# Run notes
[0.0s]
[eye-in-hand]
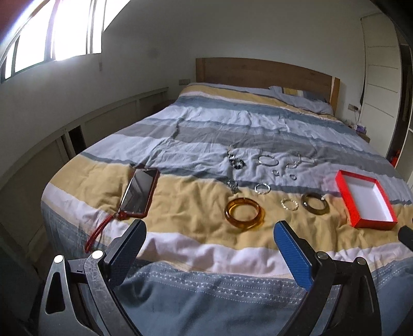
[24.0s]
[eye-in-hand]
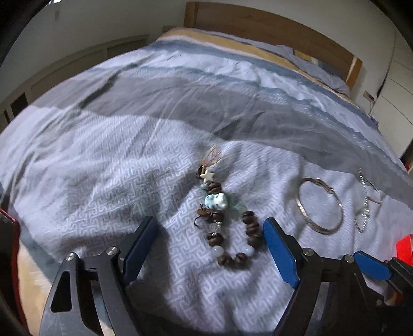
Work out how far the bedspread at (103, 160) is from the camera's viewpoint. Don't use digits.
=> Five inches.
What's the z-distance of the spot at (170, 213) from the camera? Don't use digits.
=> Four inches.
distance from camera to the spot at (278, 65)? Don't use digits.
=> Twenty-eight inches.
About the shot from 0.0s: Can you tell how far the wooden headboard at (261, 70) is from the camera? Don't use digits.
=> Fifty-nine inches.
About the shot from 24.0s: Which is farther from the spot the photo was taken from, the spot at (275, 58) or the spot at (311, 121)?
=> The spot at (275, 58).
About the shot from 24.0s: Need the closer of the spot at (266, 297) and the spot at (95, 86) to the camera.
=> The spot at (266, 297).
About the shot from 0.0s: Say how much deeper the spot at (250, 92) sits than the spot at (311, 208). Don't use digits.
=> Forty-four inches.
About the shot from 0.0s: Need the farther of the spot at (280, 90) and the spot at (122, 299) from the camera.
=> The spot at (280, 90).
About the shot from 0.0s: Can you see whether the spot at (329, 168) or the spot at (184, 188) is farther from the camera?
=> The spot at (329, 168).
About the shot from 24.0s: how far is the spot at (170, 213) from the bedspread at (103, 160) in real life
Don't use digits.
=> Three inches.
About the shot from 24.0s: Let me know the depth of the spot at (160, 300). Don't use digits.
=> Three inches.
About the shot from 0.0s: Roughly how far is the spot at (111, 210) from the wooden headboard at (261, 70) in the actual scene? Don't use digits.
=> Seventy-eight inches.
